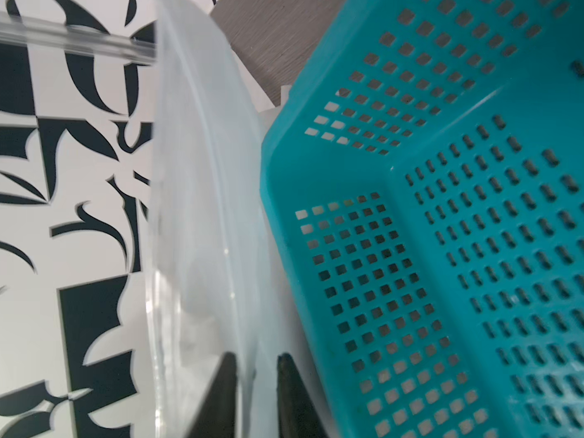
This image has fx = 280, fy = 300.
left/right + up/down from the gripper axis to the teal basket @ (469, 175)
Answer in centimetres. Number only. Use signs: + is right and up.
[13.6, 2.3]
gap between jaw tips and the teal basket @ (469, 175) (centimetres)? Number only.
17.8
